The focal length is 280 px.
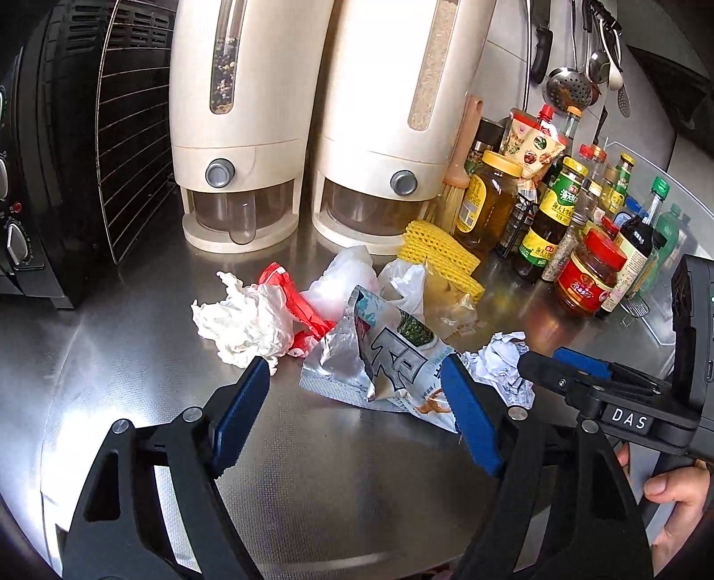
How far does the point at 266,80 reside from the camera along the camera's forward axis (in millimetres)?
170

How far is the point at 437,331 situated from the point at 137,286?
0.287 m

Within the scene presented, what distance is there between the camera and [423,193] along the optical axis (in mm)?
273

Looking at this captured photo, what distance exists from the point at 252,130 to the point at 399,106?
12.9 centimetres

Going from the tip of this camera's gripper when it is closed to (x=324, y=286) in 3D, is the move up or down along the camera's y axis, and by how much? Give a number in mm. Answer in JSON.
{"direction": "up", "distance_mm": 36}

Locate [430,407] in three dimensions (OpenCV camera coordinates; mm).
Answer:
(46, 75, 158)

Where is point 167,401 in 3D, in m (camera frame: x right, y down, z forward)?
(-0.130, 0.078, 0.143)

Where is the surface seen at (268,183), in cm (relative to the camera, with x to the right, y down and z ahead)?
(-8.5, -10.1, 24.2)

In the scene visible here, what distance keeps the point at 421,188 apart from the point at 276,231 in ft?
0.538

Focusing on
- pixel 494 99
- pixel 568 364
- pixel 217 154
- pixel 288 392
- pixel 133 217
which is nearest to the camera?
pixel 568 364

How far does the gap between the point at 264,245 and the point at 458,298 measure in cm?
20.5

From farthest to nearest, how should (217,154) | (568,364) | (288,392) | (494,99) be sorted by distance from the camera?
(494,99)
(217,154)
(288,392)
(568,364)

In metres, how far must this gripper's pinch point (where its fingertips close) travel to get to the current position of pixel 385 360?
0.039

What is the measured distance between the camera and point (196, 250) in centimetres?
26.8

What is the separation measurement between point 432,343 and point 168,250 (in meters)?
0.289

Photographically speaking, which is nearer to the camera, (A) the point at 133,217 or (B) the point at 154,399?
(B) the point at 154,399

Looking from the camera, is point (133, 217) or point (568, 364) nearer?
point (568, 364)

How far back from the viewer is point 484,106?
353 millimetres

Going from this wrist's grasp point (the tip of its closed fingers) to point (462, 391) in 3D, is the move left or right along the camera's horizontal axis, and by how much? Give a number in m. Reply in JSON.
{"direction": "right", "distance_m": 0.040}

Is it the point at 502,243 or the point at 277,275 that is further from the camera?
the point at 502,243

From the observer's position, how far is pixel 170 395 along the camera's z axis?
0.147m

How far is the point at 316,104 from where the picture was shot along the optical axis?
0.842 feet

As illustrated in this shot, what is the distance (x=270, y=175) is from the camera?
23.7 centimetres

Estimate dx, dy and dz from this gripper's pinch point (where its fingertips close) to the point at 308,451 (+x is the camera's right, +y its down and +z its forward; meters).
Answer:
(-0.030, 0.065, 0.014)

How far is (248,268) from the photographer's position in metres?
0.260

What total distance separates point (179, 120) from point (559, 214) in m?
0.434

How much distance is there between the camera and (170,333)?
0.603 feet
